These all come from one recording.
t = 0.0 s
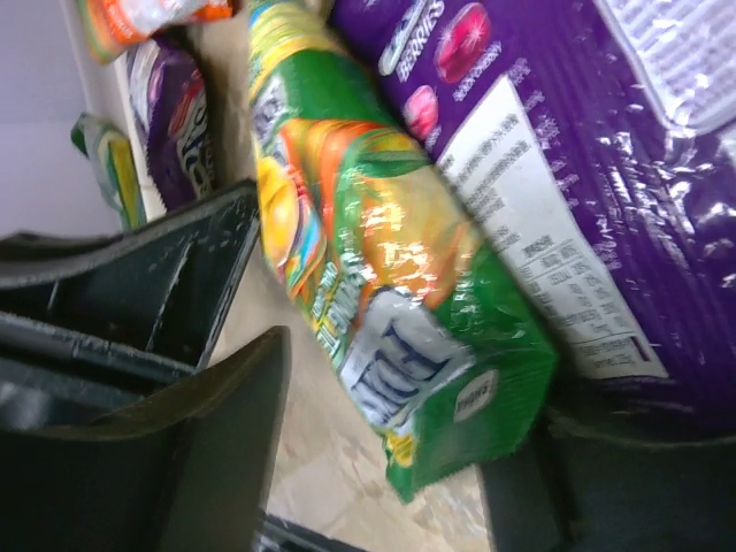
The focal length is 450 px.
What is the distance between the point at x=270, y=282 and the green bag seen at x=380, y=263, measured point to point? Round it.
8 inches
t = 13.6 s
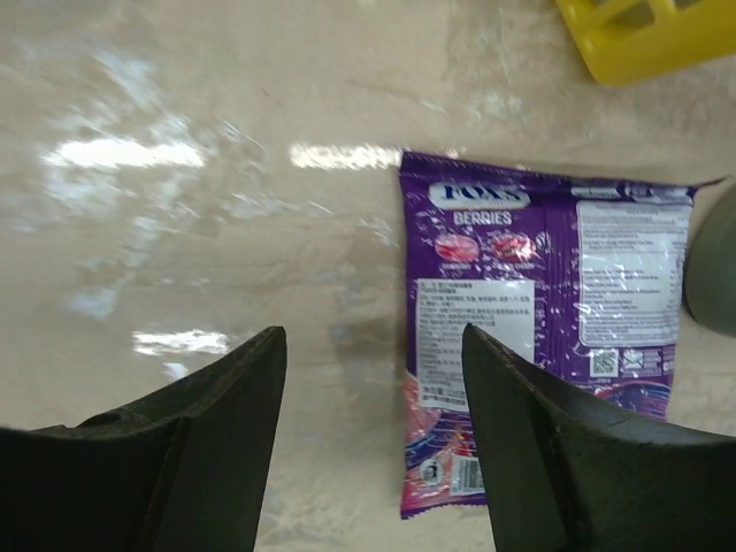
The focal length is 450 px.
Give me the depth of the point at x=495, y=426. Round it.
4 inches
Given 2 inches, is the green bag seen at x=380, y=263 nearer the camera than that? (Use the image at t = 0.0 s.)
no
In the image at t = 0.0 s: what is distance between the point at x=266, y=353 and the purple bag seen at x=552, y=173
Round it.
3 inches
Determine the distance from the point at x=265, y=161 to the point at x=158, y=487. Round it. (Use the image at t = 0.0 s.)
4 inches
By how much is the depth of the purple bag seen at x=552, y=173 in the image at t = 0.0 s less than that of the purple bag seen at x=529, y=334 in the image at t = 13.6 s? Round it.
4 inches
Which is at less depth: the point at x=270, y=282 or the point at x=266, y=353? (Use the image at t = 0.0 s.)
the point at x=266, y=353
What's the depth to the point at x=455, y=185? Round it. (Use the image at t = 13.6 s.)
8 inches
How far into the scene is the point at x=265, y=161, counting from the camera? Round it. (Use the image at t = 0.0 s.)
6 inches
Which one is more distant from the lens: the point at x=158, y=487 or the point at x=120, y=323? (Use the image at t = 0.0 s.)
the point at x=120, y=323
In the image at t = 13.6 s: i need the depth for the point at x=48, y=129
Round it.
7 inches
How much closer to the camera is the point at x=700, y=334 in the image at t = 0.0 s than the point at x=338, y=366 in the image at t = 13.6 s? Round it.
6 inches
